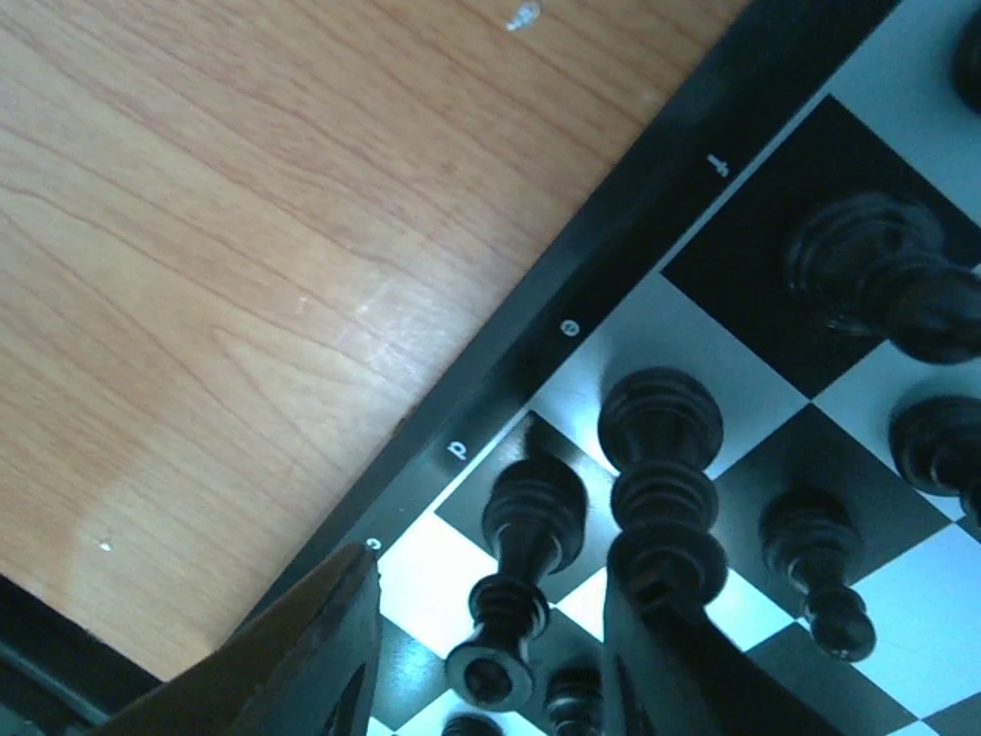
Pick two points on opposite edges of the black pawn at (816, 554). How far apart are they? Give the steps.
Physical size ≈ 2.6 cm
Edge pixels: (784, 497), (870, 652)
Size in the image = √((870 − 784)² + (652 − 497)²) = 177 px
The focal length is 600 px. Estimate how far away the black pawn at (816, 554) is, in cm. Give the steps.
Distance from the camera = focal length × physical size ÷ size in the image = 600 × 2.6 ÷ 177 = 8.8 cm
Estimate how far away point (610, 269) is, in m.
0.09
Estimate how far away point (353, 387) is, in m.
0.13
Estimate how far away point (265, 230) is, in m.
0.12
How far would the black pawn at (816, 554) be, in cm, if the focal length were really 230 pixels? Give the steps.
Distance from the camera = focal length × physical size ÷ size in the image = 230 × 2.6 ÷ 177 = 3.4 cm
